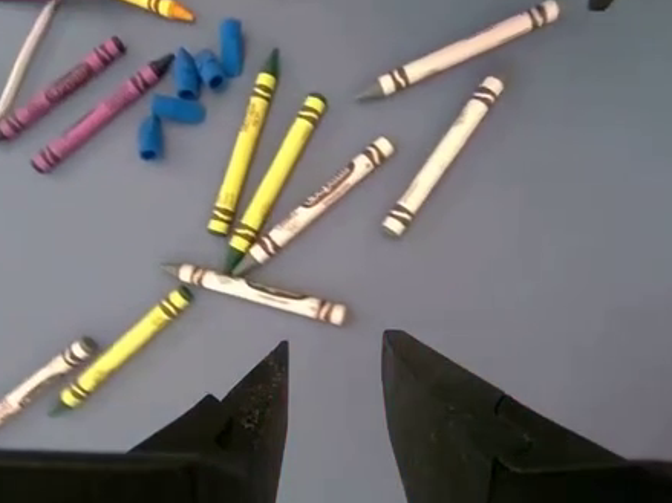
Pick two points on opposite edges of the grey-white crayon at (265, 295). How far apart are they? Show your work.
True span ≈ 8.5 cm
Opposite edges: (168, 269), (344, 316)
Span in pixels = √((344 - 168)² + (316 - 269)²) = 182 px
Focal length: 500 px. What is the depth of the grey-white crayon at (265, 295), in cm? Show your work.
Distance from the camera = focal length × true span / span in pixels = 500 × 8.5 / 182 = 23.4 cm
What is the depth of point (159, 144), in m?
0.241
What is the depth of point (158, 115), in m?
0.240
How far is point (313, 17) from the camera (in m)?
0.236
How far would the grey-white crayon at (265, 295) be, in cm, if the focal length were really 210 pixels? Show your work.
Distance from the camera = focal length × true span / span in pixels = 210 × 8.5 / 182 = 9.8 cm
